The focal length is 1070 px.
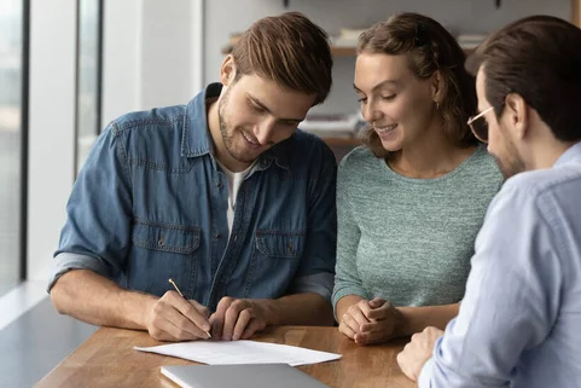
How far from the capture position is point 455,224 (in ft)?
7.72

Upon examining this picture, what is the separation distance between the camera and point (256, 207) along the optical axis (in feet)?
8.06

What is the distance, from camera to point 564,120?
1575mm

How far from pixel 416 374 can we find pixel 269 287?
2.46 feet

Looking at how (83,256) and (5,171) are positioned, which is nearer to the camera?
(83,256)

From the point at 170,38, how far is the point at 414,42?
368 centimetres

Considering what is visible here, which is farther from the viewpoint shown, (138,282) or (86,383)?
(138,282)

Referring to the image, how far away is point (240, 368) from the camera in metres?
1.78

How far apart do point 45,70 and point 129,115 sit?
3.02 meters

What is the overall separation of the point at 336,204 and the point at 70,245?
62 centimetres

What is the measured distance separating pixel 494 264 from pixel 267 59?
0.91 meters

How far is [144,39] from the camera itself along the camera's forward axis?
5.93m

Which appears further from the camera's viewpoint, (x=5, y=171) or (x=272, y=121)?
(x=5, y=171)

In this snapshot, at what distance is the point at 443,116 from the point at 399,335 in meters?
0.55

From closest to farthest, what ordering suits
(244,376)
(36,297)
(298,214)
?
(244,376) → (298,214) → (36,297)

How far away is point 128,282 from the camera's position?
2439 millimetres

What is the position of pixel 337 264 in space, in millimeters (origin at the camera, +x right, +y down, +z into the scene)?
(108, 161, 2460)

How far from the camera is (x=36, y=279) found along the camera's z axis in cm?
534

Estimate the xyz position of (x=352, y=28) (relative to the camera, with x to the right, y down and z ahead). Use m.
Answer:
(0.32, -0.86, 5.56)

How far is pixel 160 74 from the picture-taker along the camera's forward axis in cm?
590

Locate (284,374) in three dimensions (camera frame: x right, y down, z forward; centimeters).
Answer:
(-1, 30, 177)

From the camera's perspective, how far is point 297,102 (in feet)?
7.43

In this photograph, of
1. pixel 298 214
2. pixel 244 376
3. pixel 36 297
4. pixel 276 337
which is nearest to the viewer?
pixel 244 376
